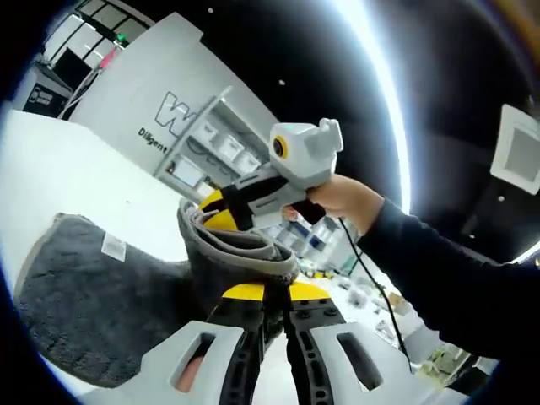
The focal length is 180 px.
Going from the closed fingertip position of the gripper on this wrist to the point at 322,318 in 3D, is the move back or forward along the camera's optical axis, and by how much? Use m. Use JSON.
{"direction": "back", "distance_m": 0.056}

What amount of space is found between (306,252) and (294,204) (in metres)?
4.148

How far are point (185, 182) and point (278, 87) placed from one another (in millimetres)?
1977

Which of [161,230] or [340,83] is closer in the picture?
[161,230]

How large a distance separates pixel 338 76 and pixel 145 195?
2329mm

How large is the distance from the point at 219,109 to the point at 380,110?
2.191 m

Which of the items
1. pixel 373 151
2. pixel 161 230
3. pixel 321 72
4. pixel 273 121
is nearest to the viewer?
pixel 161 230

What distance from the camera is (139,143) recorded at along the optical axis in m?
1.871

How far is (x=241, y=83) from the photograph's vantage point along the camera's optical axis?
250.0 centimetres

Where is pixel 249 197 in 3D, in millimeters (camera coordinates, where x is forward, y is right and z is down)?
(215, -29, -5)

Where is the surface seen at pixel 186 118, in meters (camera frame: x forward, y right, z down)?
(2.204, -1.264, -1.222)

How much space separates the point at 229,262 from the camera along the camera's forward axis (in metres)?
0.118

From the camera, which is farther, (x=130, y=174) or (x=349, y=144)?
(x=349, y=144)

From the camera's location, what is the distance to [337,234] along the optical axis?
4838mm

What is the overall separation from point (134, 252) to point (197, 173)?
7.431ft

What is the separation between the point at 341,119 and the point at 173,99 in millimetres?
2526

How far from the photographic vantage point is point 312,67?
1.769m

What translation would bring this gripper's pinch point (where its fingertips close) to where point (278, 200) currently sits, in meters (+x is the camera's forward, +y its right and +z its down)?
(0.084, 0.008, -0.052)

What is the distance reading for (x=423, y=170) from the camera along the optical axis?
227.1 centimetres

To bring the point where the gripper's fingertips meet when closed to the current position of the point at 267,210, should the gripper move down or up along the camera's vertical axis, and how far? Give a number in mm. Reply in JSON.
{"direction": "up", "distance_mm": 41}

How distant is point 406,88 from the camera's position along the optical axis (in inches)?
51.75

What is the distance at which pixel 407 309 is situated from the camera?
2.096 meters

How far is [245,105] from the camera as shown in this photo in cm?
268.0

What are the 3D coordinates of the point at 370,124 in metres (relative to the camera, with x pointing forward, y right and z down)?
(2.166, 1.433, -1.135)

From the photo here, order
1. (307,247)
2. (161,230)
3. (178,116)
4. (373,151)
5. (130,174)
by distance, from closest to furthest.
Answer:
(161,230), (130,174), (178,116), (373,151), (307,247)

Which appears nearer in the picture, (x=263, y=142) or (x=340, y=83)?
(x=340, y=83)

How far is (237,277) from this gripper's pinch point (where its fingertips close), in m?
0.024
